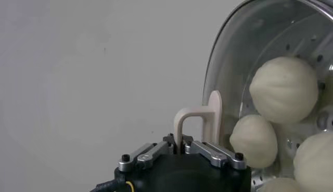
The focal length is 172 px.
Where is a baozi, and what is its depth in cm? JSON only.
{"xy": [283, 88], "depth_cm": 17.7}
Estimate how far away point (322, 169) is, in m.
0.123
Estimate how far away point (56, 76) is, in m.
0.477
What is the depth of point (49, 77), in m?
0.476
